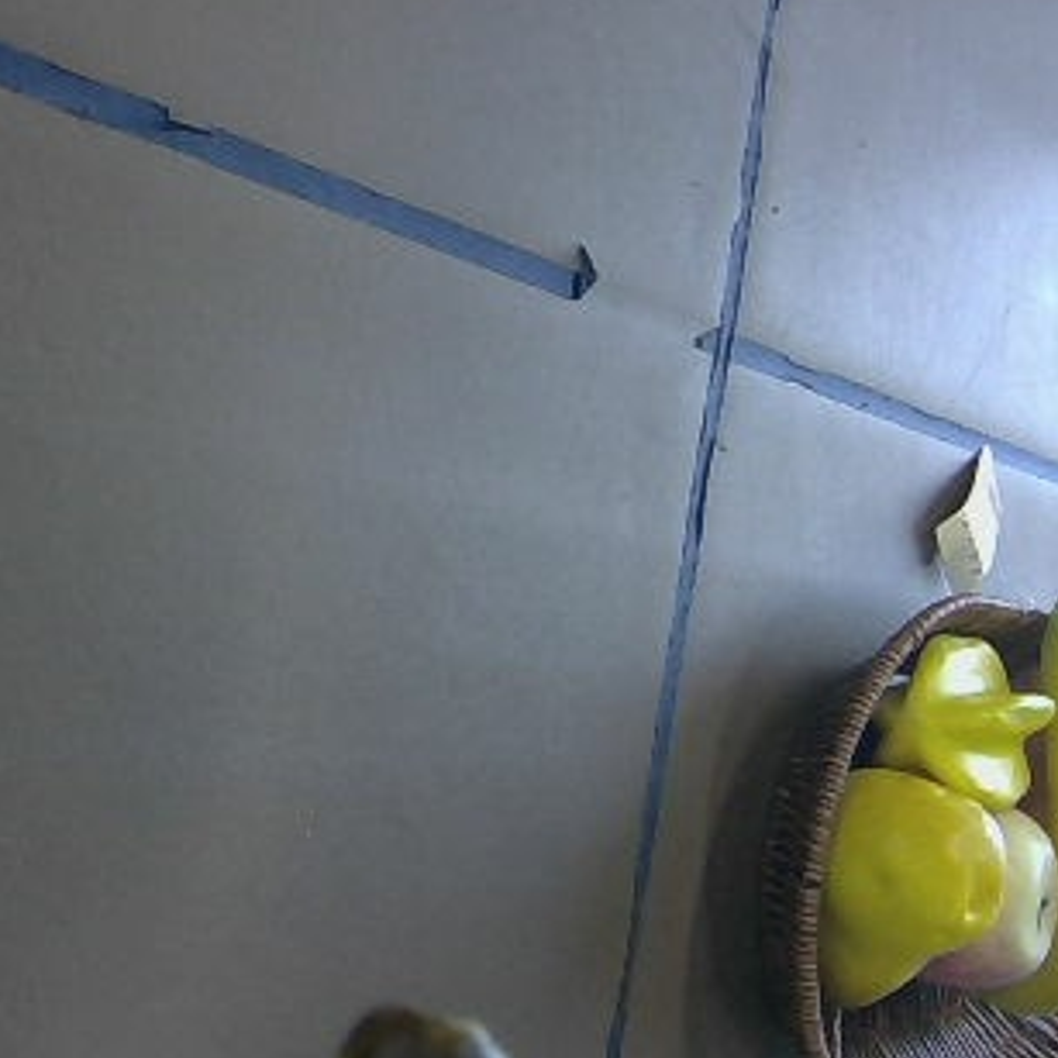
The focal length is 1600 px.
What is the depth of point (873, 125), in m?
0.66
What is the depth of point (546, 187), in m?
0.52
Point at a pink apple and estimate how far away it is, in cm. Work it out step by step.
Pixel: (1004, 956)
Edges: (973, 987), (1045, 830)
Size in pixels = sqrt((1045 - 973)^2 + (987 - 830)^2) = 173 px
Actual size: about 6.9 cm
Depth = focal length * actual size / size in pixels = 1600 * 6.9 / 173 = 63.8 cm
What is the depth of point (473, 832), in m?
0.51
